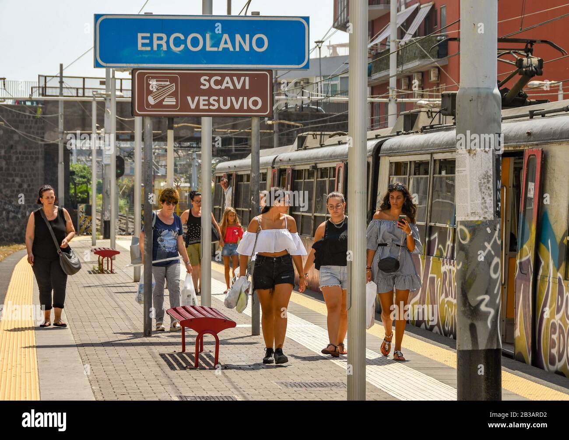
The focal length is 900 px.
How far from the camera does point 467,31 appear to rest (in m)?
5.77

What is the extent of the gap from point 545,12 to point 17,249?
66.0 feet

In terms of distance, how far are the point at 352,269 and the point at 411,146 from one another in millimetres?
6680

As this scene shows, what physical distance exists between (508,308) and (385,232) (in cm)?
171

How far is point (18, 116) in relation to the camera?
45469 mm

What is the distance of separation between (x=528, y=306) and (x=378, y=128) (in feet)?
122

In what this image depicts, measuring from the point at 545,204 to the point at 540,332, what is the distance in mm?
1224

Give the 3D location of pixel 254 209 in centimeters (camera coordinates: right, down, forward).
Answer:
(-36, -13, 1077)

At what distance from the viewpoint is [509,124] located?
9797 mm

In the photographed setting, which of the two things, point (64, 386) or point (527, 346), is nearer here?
point (64, 386)

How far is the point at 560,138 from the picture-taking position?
849 centimetres

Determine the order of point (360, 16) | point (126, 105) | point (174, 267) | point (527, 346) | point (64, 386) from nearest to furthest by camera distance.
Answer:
1. point (360, 16)
2. point (64, 386)
3. point (527, 346)
4. point (174, 267)
5. point (126, 105)

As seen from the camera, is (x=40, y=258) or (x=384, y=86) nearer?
(x=40, y=258)

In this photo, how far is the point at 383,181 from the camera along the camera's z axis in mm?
13453

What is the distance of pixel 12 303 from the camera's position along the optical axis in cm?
1339

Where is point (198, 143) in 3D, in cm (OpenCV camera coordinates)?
(-472, -422, 4966)

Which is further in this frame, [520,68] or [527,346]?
[520,68]

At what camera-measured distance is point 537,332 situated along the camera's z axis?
28.5 feet

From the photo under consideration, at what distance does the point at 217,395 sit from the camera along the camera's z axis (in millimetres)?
7195

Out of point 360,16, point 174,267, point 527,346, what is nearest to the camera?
point 360,16

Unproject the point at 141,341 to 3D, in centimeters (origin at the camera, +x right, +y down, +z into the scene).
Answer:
(-161, 137, 1016)

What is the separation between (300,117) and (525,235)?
33473mm

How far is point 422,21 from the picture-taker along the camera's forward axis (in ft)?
125
